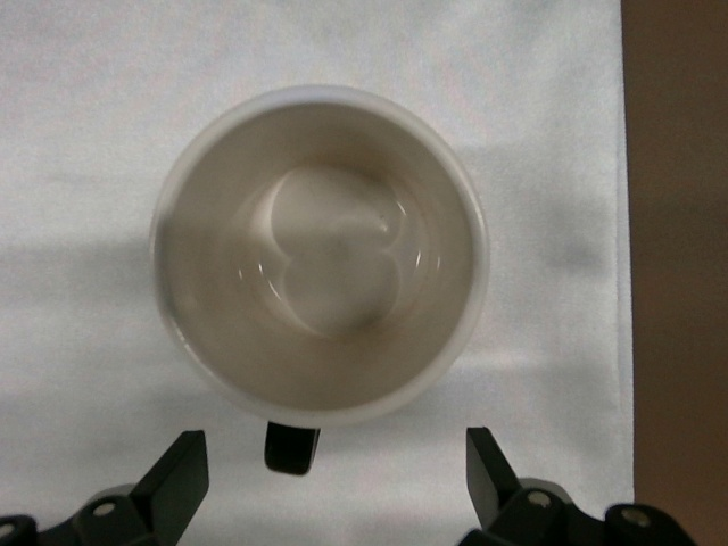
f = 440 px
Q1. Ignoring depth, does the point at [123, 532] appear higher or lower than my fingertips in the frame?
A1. lower

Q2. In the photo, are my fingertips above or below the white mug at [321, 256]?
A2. below

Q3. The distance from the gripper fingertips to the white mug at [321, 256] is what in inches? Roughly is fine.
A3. 3

